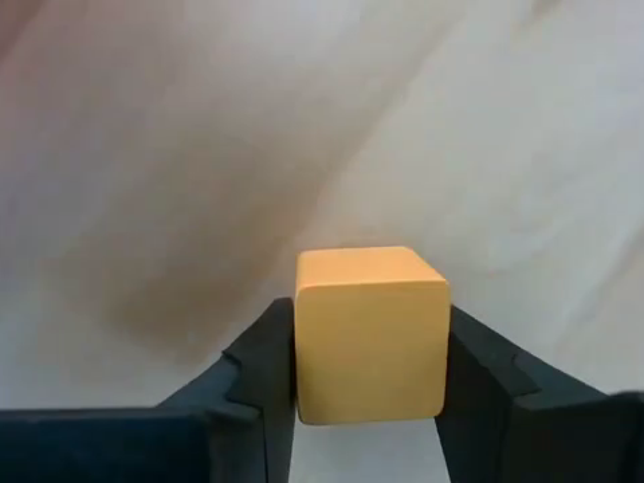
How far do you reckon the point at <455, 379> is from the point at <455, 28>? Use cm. roughly 9 cm
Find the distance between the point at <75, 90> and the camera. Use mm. About 96 mm from the camera.
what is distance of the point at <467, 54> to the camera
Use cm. Roughly 12 cm from the viewpoint.
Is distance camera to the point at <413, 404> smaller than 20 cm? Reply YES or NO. YES
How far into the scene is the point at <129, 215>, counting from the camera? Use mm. 103 mm or so.
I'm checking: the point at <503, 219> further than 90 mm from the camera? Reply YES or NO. YES
